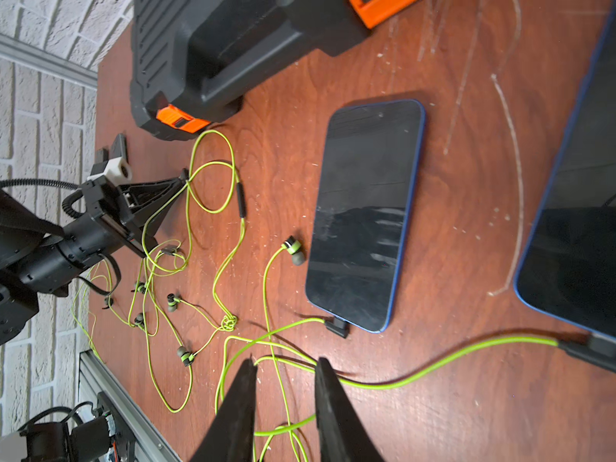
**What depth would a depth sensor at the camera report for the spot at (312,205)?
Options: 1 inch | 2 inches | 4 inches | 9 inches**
9 inches

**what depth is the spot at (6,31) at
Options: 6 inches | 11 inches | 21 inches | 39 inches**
21 inches

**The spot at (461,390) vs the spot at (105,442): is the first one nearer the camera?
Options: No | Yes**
Yes

